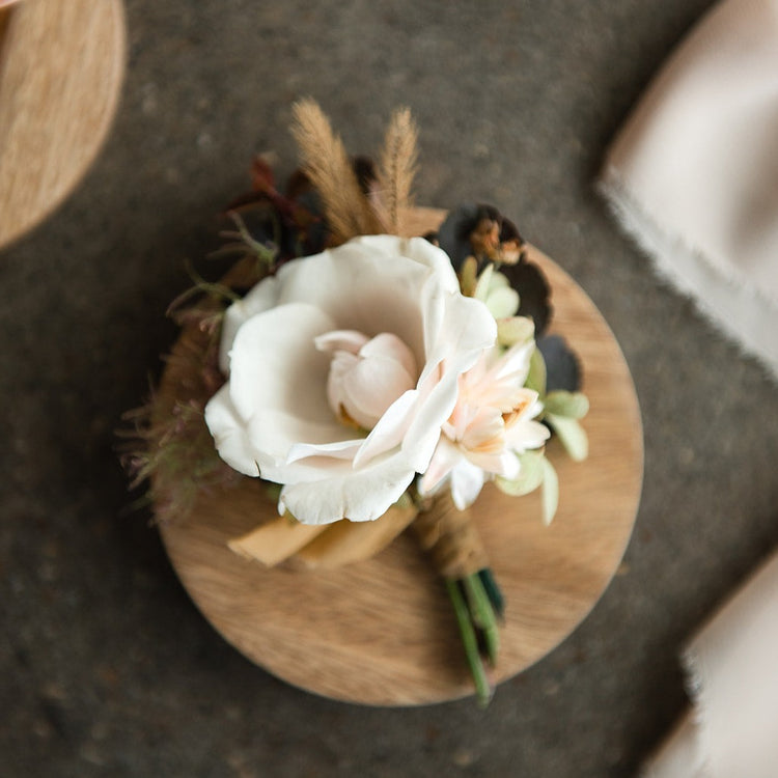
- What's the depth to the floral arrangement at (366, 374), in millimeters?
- Roughly 216 millimeters.
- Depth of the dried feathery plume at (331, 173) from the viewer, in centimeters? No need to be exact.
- Roughly 24 centimeters.
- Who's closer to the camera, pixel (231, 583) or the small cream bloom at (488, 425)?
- The small cream bloom at (488, 425).
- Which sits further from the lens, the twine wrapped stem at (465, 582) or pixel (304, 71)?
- Pixel (304, 71).
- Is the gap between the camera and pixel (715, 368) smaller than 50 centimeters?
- Yes.
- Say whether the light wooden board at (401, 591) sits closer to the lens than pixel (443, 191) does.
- Yes.
